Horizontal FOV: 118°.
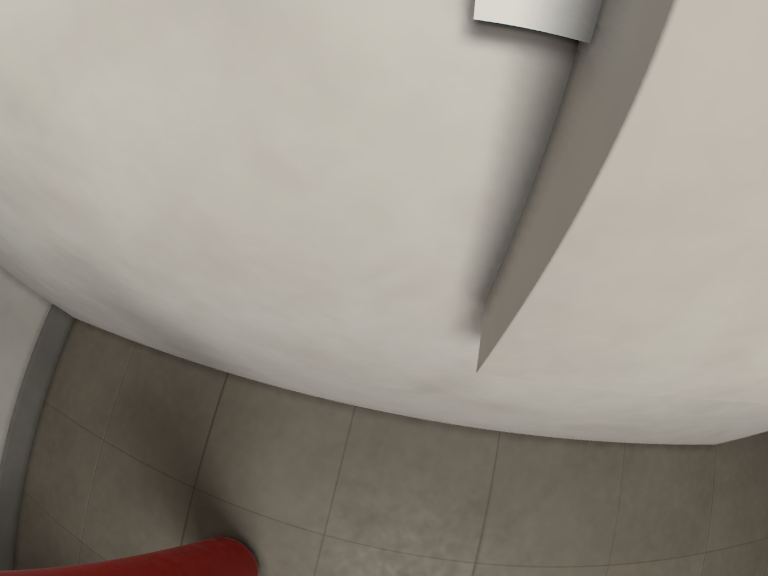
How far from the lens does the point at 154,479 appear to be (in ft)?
4.298

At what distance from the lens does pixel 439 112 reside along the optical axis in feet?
0.738

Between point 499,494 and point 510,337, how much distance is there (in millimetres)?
1278

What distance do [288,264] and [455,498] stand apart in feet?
4.029

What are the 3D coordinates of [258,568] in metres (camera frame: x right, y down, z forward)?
(-0.505, 1.129, 1.144)

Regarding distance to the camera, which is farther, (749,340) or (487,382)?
(487,382)

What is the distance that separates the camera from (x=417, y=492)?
1.287m

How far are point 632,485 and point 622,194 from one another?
1.695 meters

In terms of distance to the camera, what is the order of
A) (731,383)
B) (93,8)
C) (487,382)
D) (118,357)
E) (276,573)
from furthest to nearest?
(118,357), (276,573), (487,382), (731,383), (93,8)

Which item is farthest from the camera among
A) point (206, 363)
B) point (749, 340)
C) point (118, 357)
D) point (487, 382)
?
point (118, 357)

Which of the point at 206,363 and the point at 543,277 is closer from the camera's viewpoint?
the point at 543,277

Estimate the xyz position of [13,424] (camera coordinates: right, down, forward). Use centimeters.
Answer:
(-205.0, 75.5, 122.6)

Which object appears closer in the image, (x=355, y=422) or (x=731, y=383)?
(x=731, y=383)

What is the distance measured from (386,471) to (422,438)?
19.4cm

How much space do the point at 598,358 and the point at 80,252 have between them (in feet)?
3.100

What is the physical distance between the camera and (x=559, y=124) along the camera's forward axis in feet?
0.639

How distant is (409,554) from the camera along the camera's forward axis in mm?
1169

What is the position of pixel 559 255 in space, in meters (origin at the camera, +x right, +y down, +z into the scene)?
(0.095, -0.018, 0.186)

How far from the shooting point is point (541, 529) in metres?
1.171

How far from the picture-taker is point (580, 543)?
1.118 meters

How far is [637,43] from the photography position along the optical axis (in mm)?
90

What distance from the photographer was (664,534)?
106.3cm

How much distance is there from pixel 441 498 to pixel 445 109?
4.631 ft
